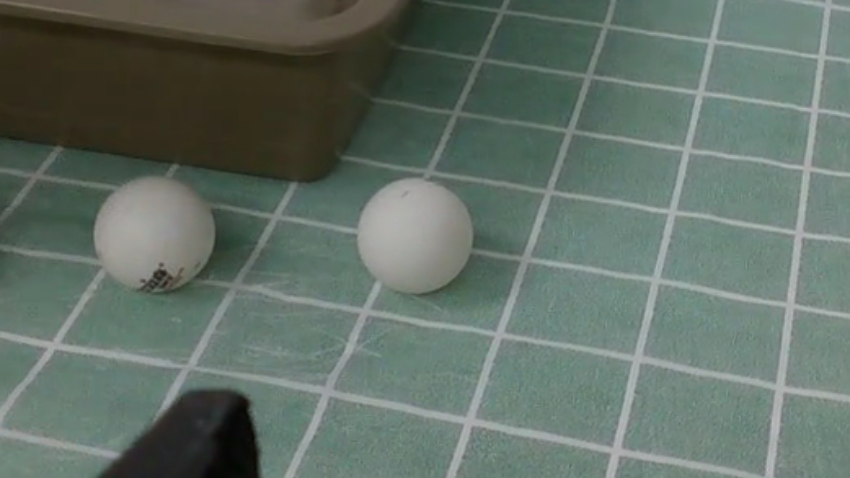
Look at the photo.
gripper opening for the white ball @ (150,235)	4.0 centimeters
